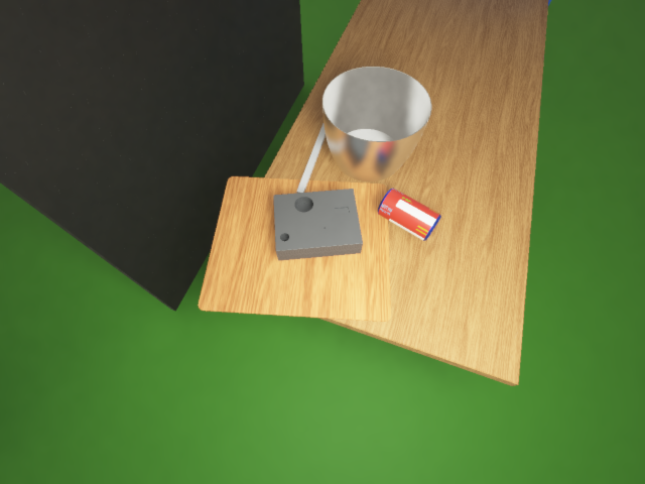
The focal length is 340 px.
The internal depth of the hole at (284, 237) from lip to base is 30 mm.
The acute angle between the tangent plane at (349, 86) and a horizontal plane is 86 deg.
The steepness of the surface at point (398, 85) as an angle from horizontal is 87 deg.
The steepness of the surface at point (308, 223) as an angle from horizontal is 0 deg.
